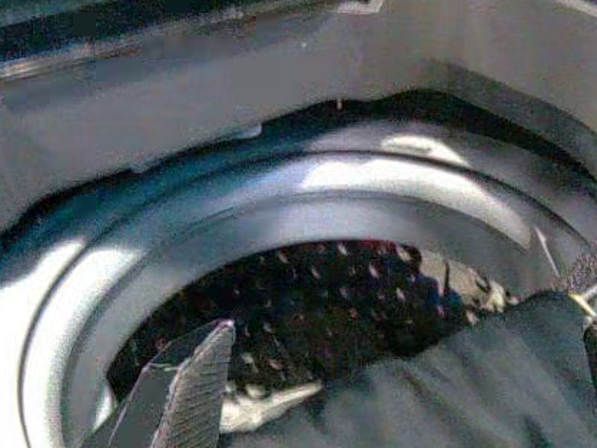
[request] As seen in the photo, which lies farther from the camera: the surface at (481, 266) or the surface at (457, 13)? Answer in a sentence.
[reply] Of the surface at (481, 266) and the surface at (457, 13), the one with the larger depth is the surface at (481, 266).
[request] Give me the range from the camera to the surface at (102, 305). Answer in a sentence.
[reply] In camera coordinates, the surface at (102, 305) has a depth of 43.6 cm.
[request] Work out how far the surface at (169, 282) is from the camera's viewpoint. Answer in a sentence.
[reply] Along the camera's viewing axis, the surface at (169, 282) is 49.4 cm out.
[request] How far off is the surface at (474, 420) from whoever took this picture? Answer in a sentence.
[reply] The camera is separated from the surface at (474, 420) by 14.0 cm.
[request] What's nearer the camera in this picture, the surface at (388, 324) or the surface at (128, 408)? Answer in a sentence.
[reply] Between the surface at (388, 324) and the surface at (128, 408), the one closer to the camera is the surface at (128, 408).
[request] distance from the surface at (474, 420) to the surface at (102, 305)? Answer in a sentence.
[reply] The vector from the surface at (474, 420) to the surface at (102, 305) has a length of 35.2 cm.
[request] What's the 3D distance the surface at (388, 324) to the surface at (481, 266)? Answer in a sentence.
[reply] As the crow flies, the surface at (388, 324) to the surface at (481, 266) is 14.4 cm.
